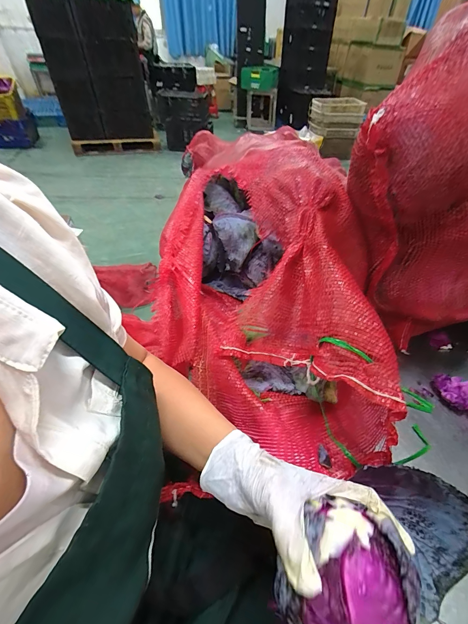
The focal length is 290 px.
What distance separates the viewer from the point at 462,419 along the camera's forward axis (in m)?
0.414

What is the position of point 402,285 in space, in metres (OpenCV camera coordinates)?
(0.264, -0.040, 0.437)

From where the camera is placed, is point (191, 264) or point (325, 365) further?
point (191, 264)

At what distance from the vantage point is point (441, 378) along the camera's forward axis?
1.483 feet

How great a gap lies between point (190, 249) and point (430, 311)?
1.311 feet

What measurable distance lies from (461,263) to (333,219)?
0.601ft

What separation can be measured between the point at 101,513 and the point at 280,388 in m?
0.272

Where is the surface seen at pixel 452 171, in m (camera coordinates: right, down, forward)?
(0.229, -0.146, 0.291)

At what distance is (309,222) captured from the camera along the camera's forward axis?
0.417 m

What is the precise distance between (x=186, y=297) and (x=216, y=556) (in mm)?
360

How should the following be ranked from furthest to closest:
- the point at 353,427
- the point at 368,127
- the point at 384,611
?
the point at 353,427 → the point at 368,127 → the point at 384,611

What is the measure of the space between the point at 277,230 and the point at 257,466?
342 millimetres

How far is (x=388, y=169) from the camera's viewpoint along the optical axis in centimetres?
31.4

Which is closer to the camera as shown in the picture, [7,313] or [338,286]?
[7,313]

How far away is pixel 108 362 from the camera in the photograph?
0.835 ft

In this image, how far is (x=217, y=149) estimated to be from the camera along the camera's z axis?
1.563 m

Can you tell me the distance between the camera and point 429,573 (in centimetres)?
27.1

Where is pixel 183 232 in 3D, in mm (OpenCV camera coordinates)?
(-84, -139, 536)

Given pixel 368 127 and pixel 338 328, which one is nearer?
pixel 368 127

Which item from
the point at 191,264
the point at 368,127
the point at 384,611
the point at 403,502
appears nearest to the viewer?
the point at 384,611

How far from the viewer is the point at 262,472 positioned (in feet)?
0.860

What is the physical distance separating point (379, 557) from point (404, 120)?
382 mm

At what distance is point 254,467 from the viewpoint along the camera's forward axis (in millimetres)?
271
